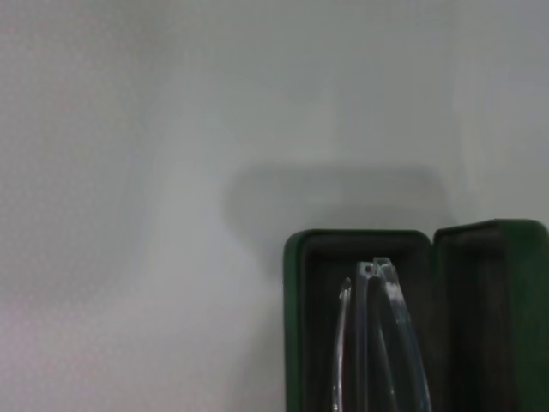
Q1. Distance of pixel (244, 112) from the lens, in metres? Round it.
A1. Somewhere near 0.22 metres.

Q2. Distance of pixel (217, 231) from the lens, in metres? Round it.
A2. The camera is 0.21 metres from pixel (217, 231).

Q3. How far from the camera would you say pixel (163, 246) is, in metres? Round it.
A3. About 0.20 metres from the camera.

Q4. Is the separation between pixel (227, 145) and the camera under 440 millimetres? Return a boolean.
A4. true

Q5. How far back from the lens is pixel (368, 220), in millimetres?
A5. 238 millimetres or so.

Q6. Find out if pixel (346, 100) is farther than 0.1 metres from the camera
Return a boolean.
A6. true

